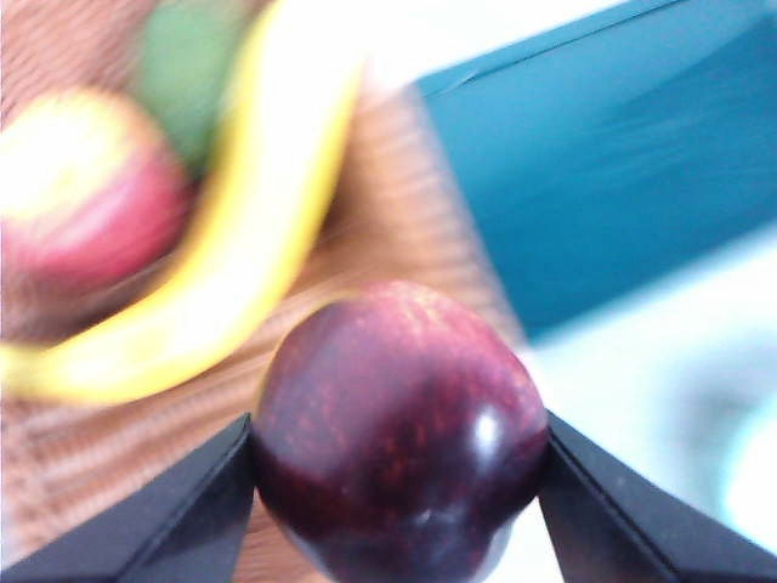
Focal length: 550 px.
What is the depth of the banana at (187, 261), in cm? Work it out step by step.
Physical span ≈ 18.9 cm
Endpoints: (77, 402), (359, 43)
Apparent span = √((359 − 77)² + (402 − 43)²) = 457 px
Depth = focal length × physical span / apparent span = 550 × 18.9 / 457 = 22.7 cm
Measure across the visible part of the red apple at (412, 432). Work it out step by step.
Physical span ≈ 5.5 cm
Endpoints: (254, 432), (546, 432)
Apparent span = 546 − 254 = 292 px
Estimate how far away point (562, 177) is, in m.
0.306
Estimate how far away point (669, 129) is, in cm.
31.6
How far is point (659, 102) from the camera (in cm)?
31.8
